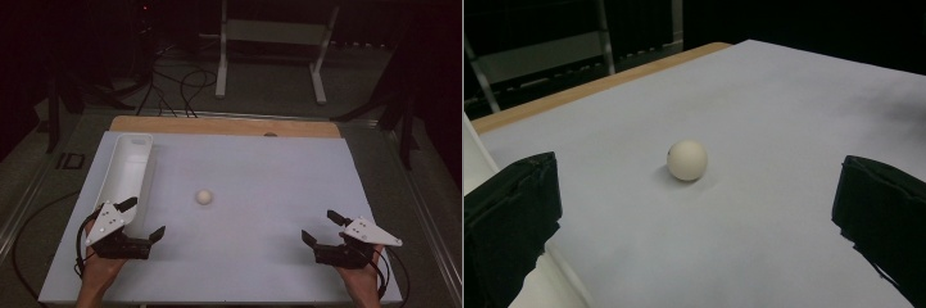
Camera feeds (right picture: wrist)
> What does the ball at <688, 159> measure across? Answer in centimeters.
Maybe 3.8cm.
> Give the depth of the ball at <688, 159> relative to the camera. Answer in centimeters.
Its depth is about 25.8cm.
